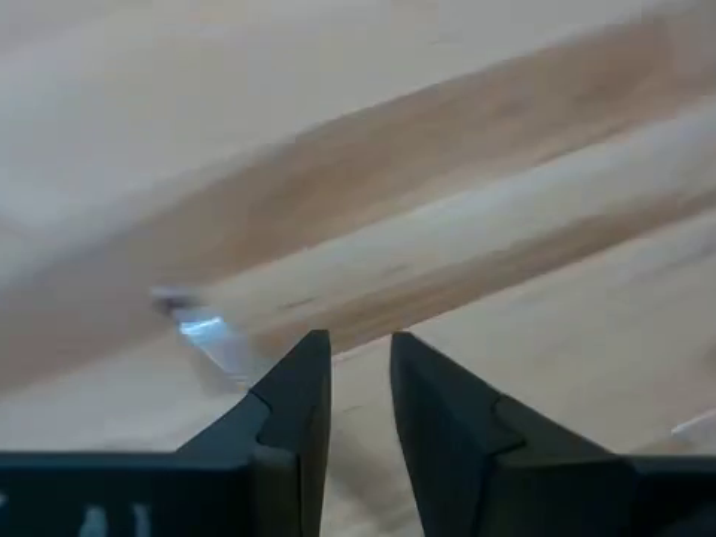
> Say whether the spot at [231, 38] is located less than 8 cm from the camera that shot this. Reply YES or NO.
NO
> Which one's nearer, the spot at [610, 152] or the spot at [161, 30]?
the spot at [161, 30]
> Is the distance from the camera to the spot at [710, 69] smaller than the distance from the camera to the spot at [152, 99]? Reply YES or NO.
NO
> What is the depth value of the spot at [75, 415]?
18.4 cm
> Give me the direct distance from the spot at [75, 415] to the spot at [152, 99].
12.8 cm
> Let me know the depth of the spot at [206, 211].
18.3 cm
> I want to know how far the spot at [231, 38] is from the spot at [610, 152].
15.6 cm
